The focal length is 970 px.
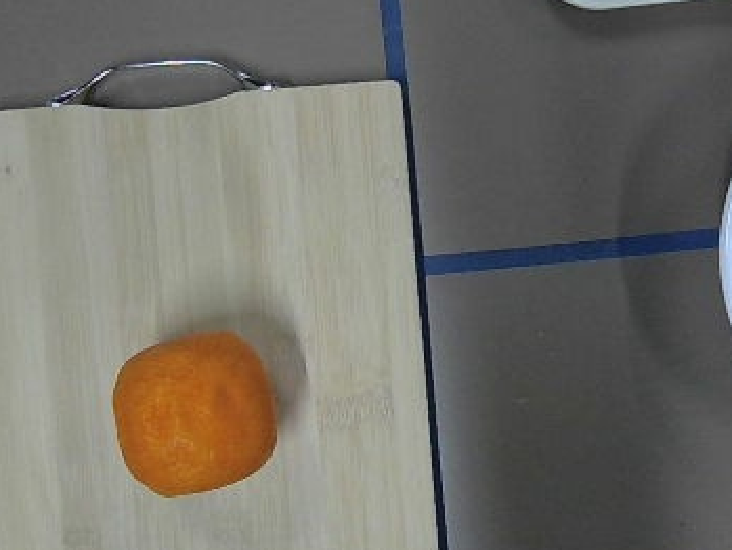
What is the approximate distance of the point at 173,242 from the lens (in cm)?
48.4

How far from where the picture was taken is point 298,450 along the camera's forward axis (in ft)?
1.604

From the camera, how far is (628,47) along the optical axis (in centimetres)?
47.8

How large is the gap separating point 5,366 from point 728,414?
1.196ft

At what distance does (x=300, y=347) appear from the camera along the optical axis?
485 millimetres

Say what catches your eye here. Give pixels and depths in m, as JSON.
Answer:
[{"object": "orange", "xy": [191, 414], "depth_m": 0.439}]

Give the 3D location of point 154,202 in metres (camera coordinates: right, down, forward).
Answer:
(-0.103, -0.036, 0.483)

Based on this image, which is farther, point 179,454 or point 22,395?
point 22,395

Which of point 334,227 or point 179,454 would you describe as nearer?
point 179,454

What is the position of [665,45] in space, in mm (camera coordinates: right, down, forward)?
(151, -116, 476)

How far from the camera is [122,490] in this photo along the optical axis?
49.5cm

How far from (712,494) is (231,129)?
30.6cm

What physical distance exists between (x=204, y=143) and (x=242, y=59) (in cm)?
4.8

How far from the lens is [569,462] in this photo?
49.6cm

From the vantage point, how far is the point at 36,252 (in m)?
0.488

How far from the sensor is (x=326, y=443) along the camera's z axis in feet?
1.601

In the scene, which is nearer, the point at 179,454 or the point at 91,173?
the point at 179,454

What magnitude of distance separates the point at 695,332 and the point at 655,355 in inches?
0.93
